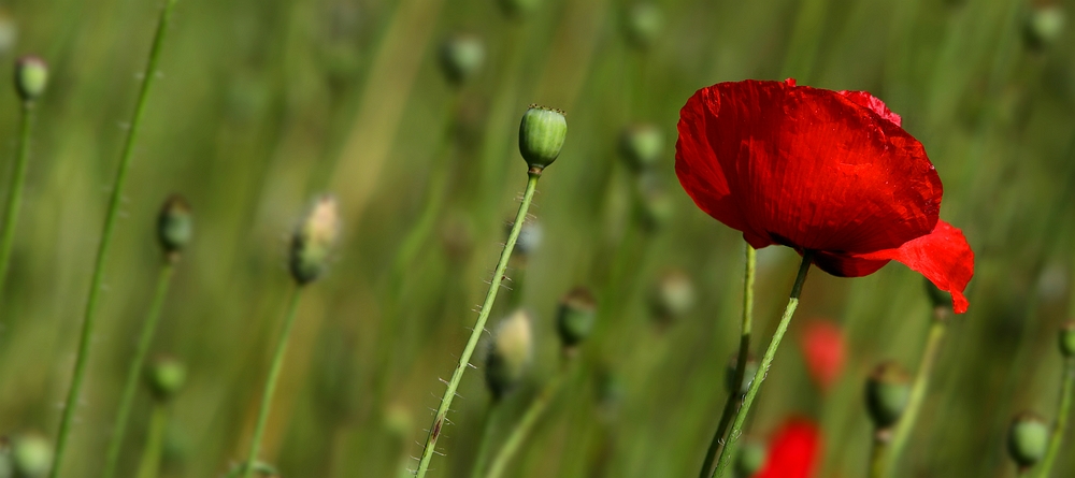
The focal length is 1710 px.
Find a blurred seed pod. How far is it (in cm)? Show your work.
Pixel: (509, 353)
Opposite edges: (496, 399), (521, 309)
Size in pixels = sqrt((521 - 496)^2 + (399 - 309)^2) = 93 px
Actual size ≈ 1.9 cm
Depth = focal length * actual size / size in pixels = 1710 * 1.9 / 93 = 34.9 cm
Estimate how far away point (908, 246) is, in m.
0.28
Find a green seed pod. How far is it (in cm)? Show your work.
Pixel: (315, 241)
Opposite edges: (300, 285), (330, 196)
Size in pixels = sqrt((330 - 300)^2 + (285 - 196)^2) = 94 px
Actual size ≈ 1.9 cm
Depth = focal length * actual size / size in pixels = 1710 * 1.9 / 94 = 34.6 cm
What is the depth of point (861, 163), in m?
0.27
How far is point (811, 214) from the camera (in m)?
0.27
